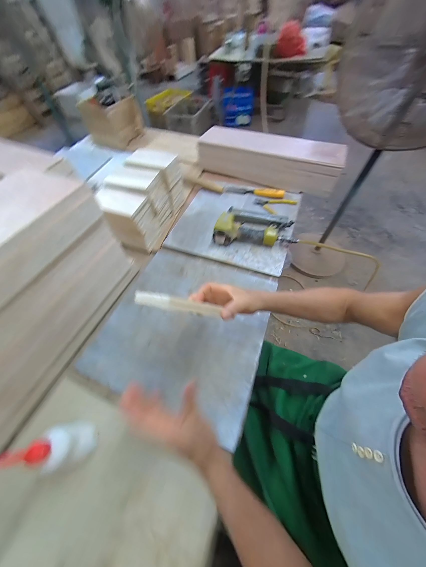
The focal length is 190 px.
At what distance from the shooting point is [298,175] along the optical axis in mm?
711

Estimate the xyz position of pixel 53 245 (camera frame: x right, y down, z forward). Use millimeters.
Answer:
(-284, -68, 342)

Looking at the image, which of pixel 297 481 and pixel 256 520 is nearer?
pixel 256 520

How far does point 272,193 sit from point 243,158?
0.182 m

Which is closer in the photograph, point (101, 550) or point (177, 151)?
point (101, 550)

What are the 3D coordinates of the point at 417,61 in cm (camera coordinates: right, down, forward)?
(69.3, -75.4, 65.3)

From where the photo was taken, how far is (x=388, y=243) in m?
1.448

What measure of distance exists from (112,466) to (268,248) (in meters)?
0.631

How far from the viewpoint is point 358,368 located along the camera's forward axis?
0.844 feet

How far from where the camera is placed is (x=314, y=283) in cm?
132.1

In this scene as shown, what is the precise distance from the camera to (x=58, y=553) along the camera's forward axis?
30.7 cm

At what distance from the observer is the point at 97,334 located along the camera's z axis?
1.661 ft

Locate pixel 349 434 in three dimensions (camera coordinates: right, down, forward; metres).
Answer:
(0.154, 0.170, 0.216)

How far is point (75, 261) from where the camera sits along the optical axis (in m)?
0.397

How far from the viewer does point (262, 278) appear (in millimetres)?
565

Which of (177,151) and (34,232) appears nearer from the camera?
(34,232)

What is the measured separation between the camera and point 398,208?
1666mm

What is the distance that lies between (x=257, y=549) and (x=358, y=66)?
1.215 meters

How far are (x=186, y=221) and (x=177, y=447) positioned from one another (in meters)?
0.621

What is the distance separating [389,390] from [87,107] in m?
1.388

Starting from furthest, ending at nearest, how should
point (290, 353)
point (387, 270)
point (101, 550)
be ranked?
point (387, 270) → point (290, 353) → point (101, 550)

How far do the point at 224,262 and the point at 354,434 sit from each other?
0.472 m

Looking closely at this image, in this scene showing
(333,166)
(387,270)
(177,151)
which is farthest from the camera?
(387,270)
